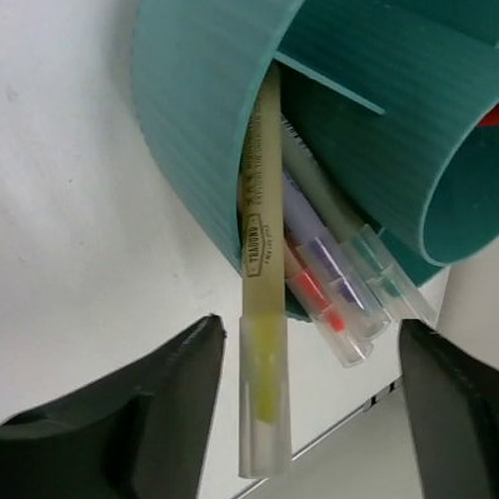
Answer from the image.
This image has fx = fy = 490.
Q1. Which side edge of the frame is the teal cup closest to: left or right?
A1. right

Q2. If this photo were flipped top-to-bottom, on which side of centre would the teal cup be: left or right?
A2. right

